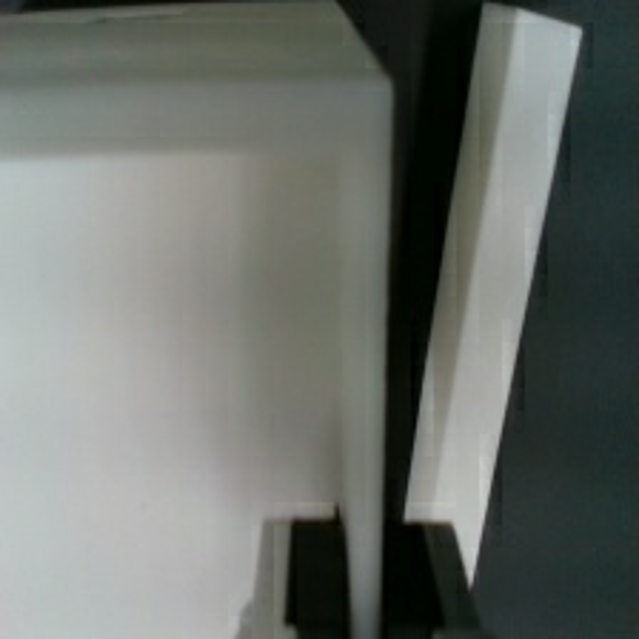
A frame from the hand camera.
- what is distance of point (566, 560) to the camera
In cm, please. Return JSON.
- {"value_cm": 21.7}
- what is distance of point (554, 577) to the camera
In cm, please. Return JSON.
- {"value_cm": 21.9}
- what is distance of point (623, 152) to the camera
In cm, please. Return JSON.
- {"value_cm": 17.6}
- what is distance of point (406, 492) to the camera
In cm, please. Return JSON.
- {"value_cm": 20.5}
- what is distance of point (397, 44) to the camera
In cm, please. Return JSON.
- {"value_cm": 16.4}
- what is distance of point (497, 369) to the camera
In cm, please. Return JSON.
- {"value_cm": 16.1}
